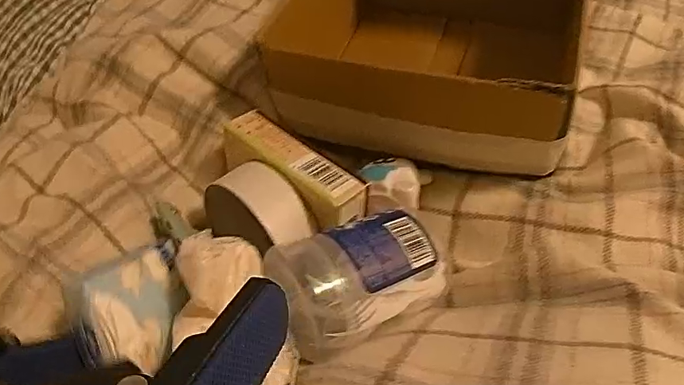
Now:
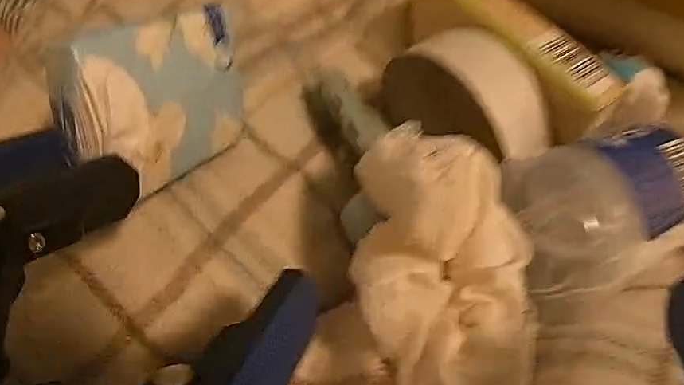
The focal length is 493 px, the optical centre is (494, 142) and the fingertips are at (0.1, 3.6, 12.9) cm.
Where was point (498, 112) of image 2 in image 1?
[266, 218]
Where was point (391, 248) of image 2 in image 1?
[191, 311]
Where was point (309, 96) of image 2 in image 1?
[155, 222]
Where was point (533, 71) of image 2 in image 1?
[294, 186]
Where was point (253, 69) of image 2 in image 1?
[112, 206]
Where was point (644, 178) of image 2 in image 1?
[363, 248]
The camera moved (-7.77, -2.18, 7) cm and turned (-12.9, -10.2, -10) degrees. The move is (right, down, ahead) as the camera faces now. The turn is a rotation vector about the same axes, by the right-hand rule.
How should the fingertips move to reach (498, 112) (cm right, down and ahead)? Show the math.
In image 1: (266, 218)
Lens distortion: too large to triangulate
Estimated depth ≈ 19.2 cm
Right of the camera = (x - centre x) · depth / focal length = (498 - 494) · 19.2 / 493 = 0.2 cm
Down from the camera = (y - centre y) · depth / focal length = (112 - 142) · 19.2 / 493 = -1.2 cm
Offset = (right, down, depth) - fingertips = (0.2, -1.2, 19.2) - (0.1, 3.6, 12.9) = (0.1, -4.8, 6.3) cm
Between the fingers? no
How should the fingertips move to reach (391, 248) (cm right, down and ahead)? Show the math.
In image 1: (191, 311)
Lens distortion: too large to triangulate
Estimated depth ≈ 14.0 cm
Right of the camera = (x - centre x) · depth / focal length = (391 - 494) · 14.0 / 493 = -2.9 cm
Down from the camera = (y - centre y) · depth / focal length = (248 - 142) · 14.0 / 493 = 3.0 cm
Offset = (right, down, depth) - fingertips = (-2.9, 3.0, 14.0) - (0.1, 3.6, 12.9) = (-3.0, -0.6, 1.1) cm
Between the fingers? maybe
